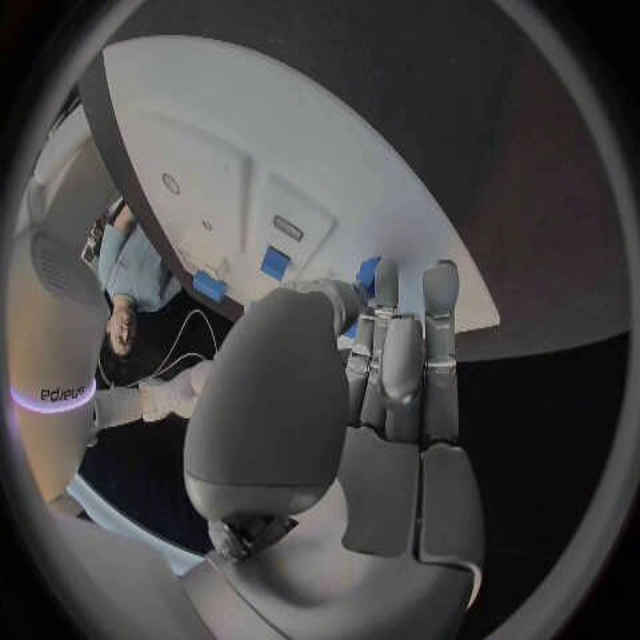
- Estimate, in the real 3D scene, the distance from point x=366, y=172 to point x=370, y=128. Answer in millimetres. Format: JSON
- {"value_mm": 21}
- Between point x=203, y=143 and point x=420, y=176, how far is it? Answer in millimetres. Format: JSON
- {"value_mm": 137}
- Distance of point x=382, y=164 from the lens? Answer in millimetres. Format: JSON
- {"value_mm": 79}
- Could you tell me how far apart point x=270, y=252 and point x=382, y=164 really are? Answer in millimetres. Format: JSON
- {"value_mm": 109}
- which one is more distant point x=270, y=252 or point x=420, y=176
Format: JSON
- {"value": "point x=270, y=252"}
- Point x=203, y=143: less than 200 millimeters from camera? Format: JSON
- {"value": true}
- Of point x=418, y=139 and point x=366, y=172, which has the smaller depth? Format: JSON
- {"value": "point x=418, y=139"}
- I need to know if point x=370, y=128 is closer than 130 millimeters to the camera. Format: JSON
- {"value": true}
